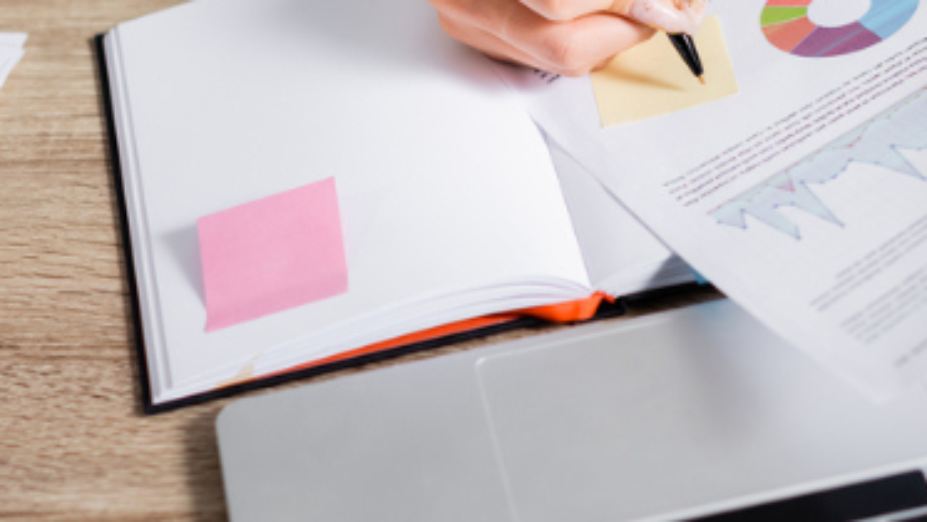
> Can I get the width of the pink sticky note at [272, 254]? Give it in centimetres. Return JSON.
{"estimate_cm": 5.1}
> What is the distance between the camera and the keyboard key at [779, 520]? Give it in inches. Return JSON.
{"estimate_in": 17.8}
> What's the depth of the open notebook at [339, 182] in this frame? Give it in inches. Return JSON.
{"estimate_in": 21.1}
